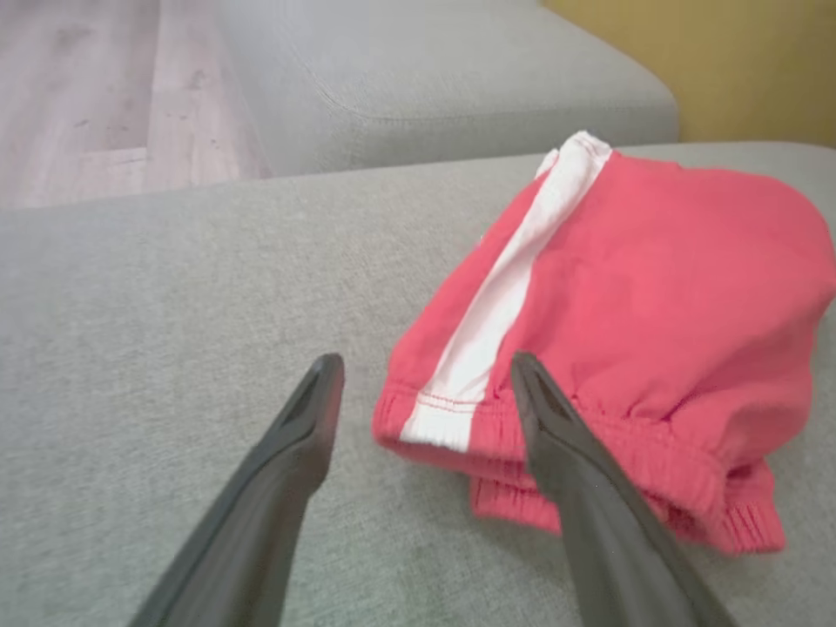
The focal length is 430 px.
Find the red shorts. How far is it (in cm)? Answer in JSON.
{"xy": [651, 260], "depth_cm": 22.2}
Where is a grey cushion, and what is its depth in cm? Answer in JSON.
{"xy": [85, 349], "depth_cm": 17.2}
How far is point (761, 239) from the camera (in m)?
0.219
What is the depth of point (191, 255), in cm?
21.8
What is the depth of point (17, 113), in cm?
96.4
